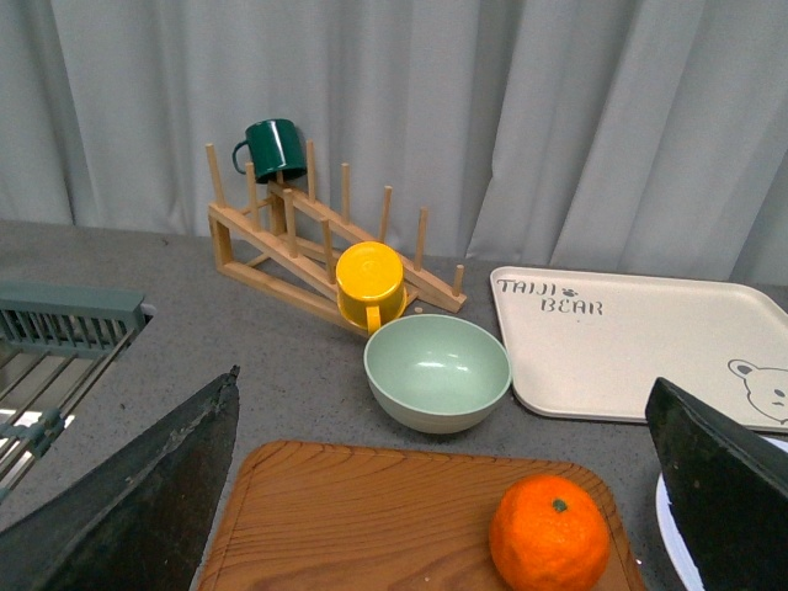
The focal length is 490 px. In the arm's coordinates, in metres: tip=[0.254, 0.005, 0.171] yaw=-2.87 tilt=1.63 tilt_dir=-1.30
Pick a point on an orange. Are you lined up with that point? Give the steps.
Orange: pixel (548, 528)
Spot straight below the gripper: below the picture
Offset right in the picture ≈ 0.090 m
Offset up in the picture ≈ 0.121 m
Picture right, in the arm's axes = (cos(yaw), sin(yaw)) = (cos(-2.87), sin(-2.87)) = (-0.963, -0.268)
Picture up, in the arm's axes = (-sin(yaw), cos(yaw)) = (0.268, -0.963)
Move = offset right × picture right + offset up × picture up = 0.090 × (-0.963, -0.268) + 0.121 × (0.268, -0.963) = (-0.054, -0.141) m
New position = tip + move = (0.254, 0.005) + (-0.054, -0.141) = (0.200, -0.136) m
Distance to move = √((-0.054)² + (-0.141)²) = 0.151 m
Lined up (within 0.02 m)? 0.151 ≥ 0.02, so no
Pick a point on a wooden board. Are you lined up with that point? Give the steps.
Wooden board: pixel (321, 516)
Spot straight below the gripper: below the picture
Offset right in the picture ≈ -0.057 m
Offset up in the picture ≈ 0.174 m
Picture right, in the arm's axes = (cos(yaw), sin(yaw)) = (cos(-2.87), sin(-2.87)) = (-0.963, -0.268)
Picture up, in the arm's axes = (-sin(yaw), cos(yaw)) = (0.268, -0.963)
Move = offset right × picture right + offset up × picture up = -0.057 × (-0.963, -0.268) + 0.174 × (0.268, -0.963) = (0.102, -0.152) m
New position = tip + move = (0.254, 0.005) + (0.102, -0.152) = (0.356, -0.147) m
Distance to move = √(0.102² + (-0.152)²) = 0.183 m
Lined up (within 0.02 m)? 0.183 ≥ 0.02, so no
